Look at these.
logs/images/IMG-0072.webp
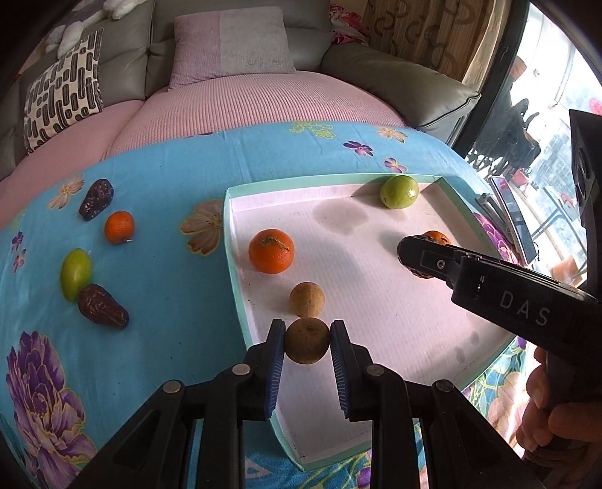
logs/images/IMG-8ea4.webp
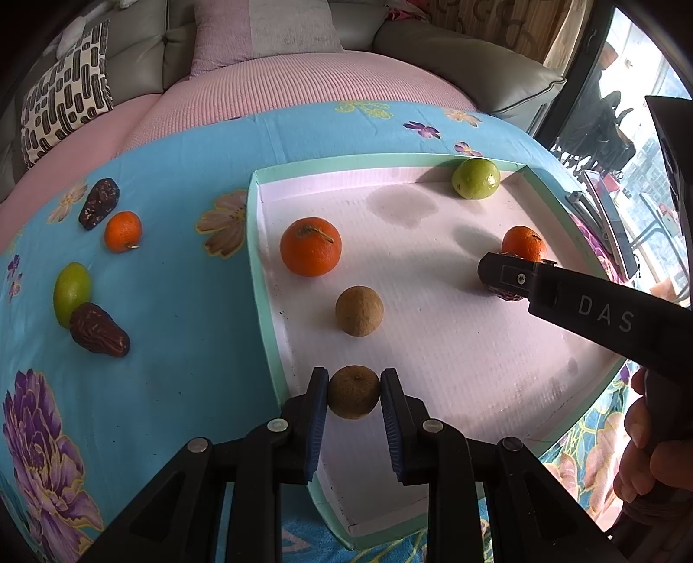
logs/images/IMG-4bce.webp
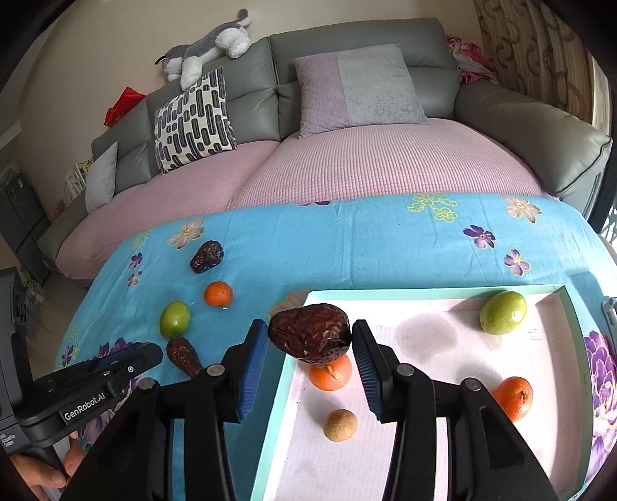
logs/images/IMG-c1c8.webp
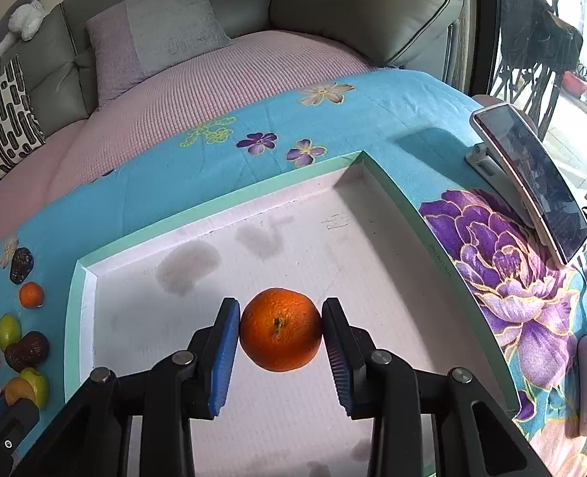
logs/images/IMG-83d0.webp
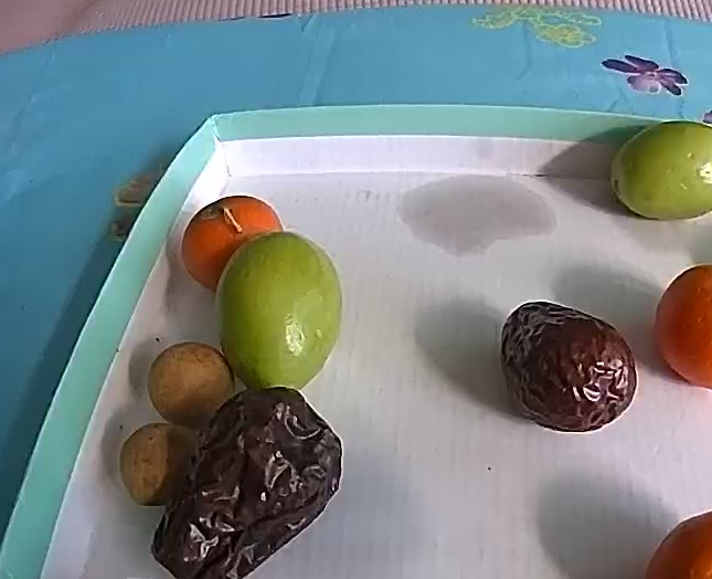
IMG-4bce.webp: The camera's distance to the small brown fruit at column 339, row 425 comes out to 14.0 centimetres.
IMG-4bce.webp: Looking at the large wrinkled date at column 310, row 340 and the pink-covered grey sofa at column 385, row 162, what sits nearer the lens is the large wrinkled date.
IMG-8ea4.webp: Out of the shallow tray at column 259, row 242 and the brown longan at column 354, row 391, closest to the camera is the brown longan.
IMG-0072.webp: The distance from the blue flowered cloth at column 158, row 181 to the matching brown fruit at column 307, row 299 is 24.0 centimetres.
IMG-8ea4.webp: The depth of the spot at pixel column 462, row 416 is 13.4 centimetres.
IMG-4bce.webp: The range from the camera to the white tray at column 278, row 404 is 15.9 centimetres.
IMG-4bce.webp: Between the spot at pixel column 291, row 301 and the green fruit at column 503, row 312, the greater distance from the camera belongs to the spot at pixel column 291, row 301.
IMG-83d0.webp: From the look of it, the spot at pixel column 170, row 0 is 52.4 centimetres from the camera.
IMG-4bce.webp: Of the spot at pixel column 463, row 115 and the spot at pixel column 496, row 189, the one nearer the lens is the spot at pixel column 496, row 189.
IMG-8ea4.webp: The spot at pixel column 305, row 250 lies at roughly 13.9 centimetres from the camera.
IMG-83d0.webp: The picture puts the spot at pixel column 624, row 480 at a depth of 17.3 centimetres.
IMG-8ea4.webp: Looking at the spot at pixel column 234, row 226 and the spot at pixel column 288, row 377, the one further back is the spot at pixel column 234, row 226.
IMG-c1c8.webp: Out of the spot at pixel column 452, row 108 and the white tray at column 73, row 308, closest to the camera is the white tray at column 73, row 308.
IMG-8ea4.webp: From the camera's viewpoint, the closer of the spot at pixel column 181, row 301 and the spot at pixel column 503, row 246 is the spot at pixel column 181, row 301.
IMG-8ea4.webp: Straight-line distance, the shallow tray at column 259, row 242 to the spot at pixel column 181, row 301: 6.5 centimetres.
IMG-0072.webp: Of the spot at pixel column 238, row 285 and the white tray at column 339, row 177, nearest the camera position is the spot at pixel column 238, row 285.
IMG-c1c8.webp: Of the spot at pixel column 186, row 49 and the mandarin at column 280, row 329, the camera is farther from the spot at pixel column 186, row 49.
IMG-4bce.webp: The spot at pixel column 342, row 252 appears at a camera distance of 28.9 centimetres.
